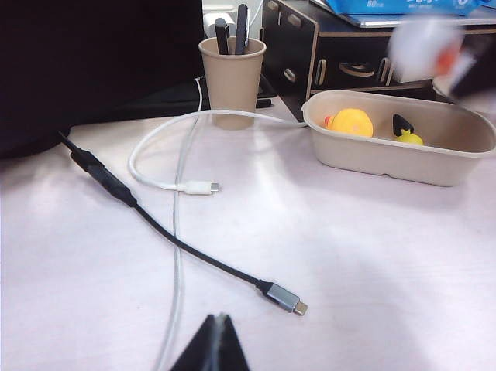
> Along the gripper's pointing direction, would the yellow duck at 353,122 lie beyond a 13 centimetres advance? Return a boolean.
true
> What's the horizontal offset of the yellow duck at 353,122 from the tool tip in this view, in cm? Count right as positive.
+11.1
